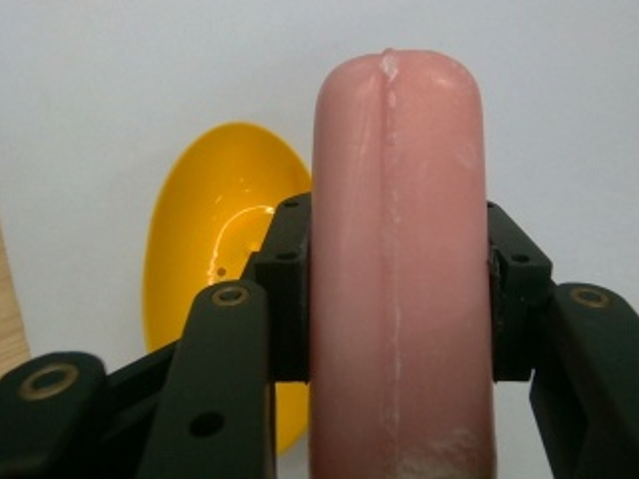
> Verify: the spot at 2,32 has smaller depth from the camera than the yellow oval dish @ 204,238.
No
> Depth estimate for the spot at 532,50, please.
24.8 cm
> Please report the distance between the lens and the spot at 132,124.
24.3 cm
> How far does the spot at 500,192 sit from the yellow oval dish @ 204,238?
15.1 cm
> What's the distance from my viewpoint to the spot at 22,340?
22.4 cm
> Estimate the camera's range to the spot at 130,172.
23.5 cm
